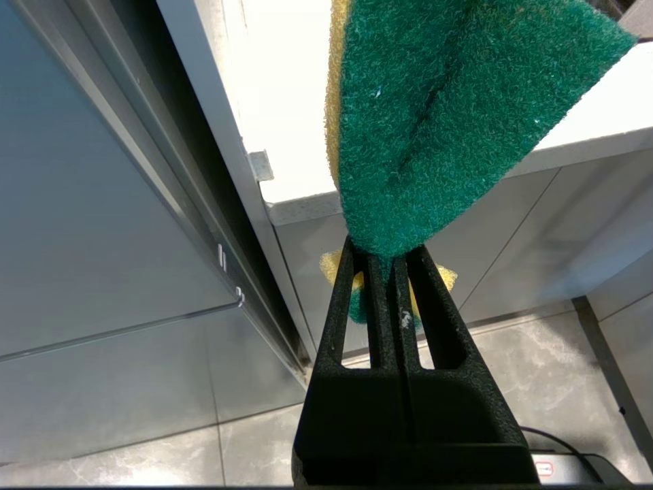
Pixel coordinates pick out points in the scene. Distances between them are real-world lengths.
> Now find how far point (25, 158) is from point (581, 442). Use a full sentence.
Between point (581, 442) and point (25, 158), the distance is 1183 mm.
> What's the distance to point (25, 158) from the camera position? Use a full sentence.
Looking through the camera, point (25, 158) is about 208 mm away.
> How far is point (51, 120) located from point (275, 47)? Use a full sentence.
The real-world distance between point (51, 120) and point (275, 47) is approximately 310 mm.
